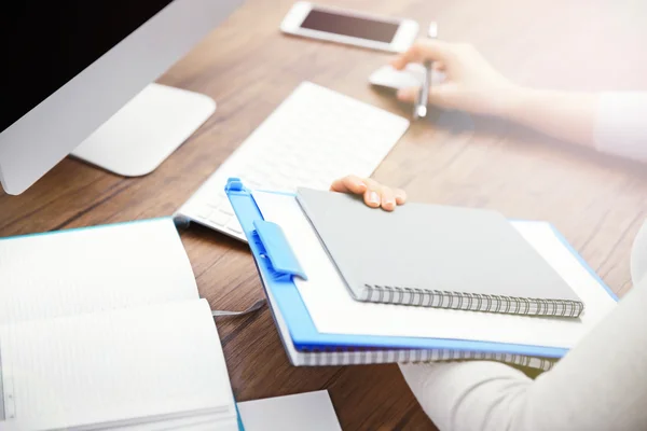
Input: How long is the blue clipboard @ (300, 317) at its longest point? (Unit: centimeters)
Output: around 27.8 cm
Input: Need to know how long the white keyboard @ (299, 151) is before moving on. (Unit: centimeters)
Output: around 27.5 cm
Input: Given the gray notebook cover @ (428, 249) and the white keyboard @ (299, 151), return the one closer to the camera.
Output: the gray notebook cover
